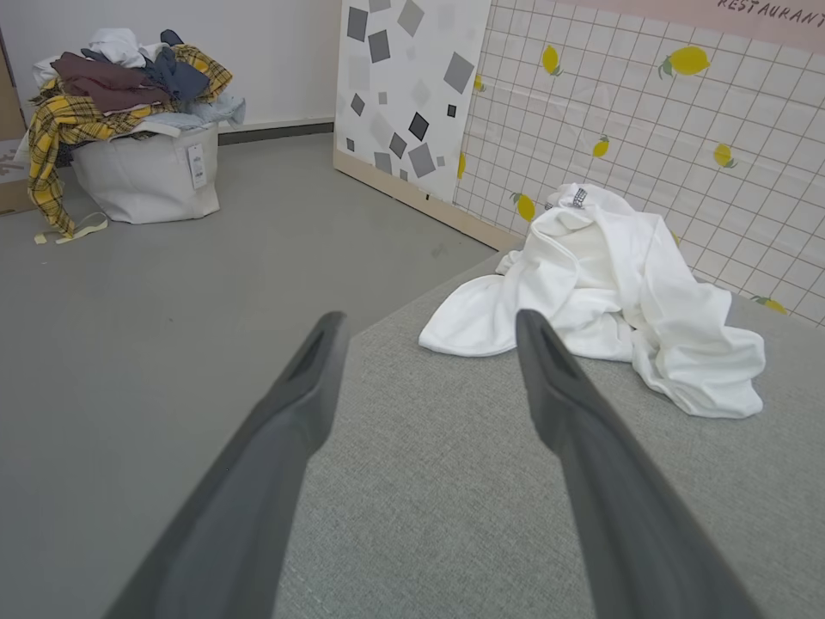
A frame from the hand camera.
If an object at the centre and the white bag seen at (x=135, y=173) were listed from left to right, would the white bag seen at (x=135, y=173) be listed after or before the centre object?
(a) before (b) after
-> (a) before
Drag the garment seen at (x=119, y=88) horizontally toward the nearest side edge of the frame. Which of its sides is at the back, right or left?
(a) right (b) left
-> (a) right
